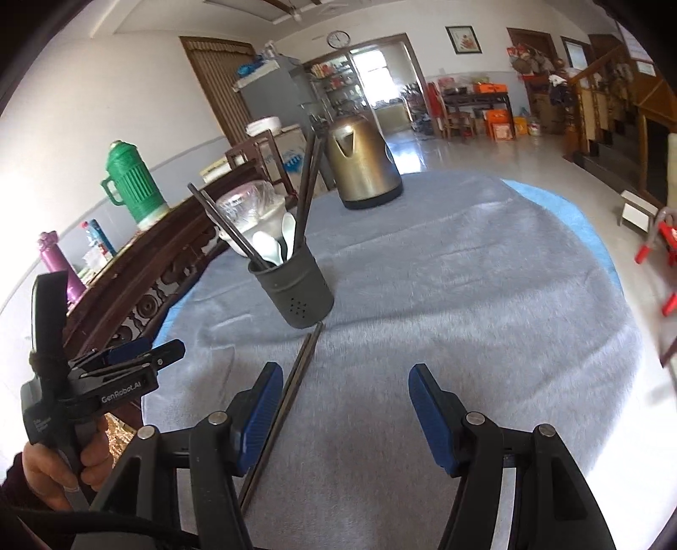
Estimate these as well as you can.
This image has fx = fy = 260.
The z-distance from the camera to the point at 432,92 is 304.3 centimeters.
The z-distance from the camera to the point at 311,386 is 27.0 centimeters.
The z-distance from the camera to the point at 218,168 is 158.4 centimeters.
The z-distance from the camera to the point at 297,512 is 16.9 centimeters.
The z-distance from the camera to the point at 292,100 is 223.1 centimeters.
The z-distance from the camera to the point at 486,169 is 205.2 centimeters.
